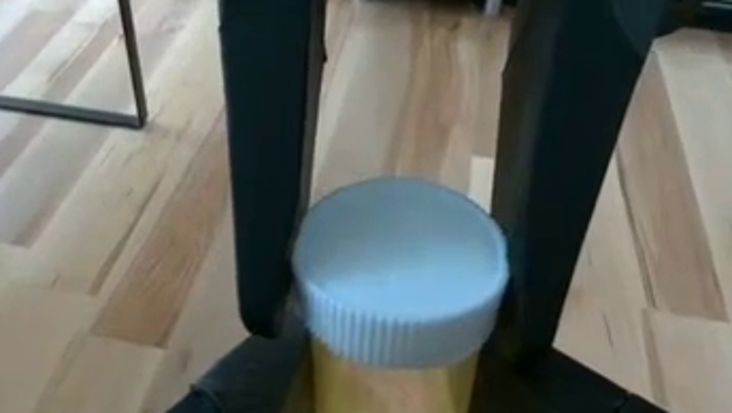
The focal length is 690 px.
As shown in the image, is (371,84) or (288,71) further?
(371,84)

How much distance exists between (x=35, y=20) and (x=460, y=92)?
326 millimetres

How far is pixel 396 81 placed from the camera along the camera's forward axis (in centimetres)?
48.1

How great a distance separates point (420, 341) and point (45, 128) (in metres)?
0.40

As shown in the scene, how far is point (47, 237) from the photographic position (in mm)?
356

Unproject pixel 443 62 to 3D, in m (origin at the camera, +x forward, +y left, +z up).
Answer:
(0.501, -0.055, 0.103)

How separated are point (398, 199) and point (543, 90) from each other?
2.4cm

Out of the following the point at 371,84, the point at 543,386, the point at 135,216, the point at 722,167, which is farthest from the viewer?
the point at 371,84

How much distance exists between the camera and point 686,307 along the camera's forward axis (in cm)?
34.8

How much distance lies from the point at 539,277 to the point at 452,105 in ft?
1.26

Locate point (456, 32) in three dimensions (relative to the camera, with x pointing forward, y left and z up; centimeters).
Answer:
(53.5, -6.9, 13.3)

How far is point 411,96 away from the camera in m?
0.47

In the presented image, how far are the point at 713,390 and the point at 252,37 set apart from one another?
30.6cm

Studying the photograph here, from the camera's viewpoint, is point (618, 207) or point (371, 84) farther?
point (371, 84)

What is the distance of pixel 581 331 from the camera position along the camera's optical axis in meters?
0.33

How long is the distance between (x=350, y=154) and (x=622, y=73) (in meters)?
0.34

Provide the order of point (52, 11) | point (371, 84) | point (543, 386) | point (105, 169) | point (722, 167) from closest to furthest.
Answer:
point (543, 386) < point (105, 169) < point (722, 167) < point (371, 84) < point (52, 11)

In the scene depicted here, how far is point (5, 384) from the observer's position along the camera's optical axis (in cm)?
29.2

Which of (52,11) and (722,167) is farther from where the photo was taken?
(52,11)

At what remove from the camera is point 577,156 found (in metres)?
0.09

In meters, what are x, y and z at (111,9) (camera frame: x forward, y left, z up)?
(0.533, 0.200, 0.154)

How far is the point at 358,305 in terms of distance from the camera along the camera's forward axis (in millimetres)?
80

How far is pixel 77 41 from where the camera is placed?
496 mm
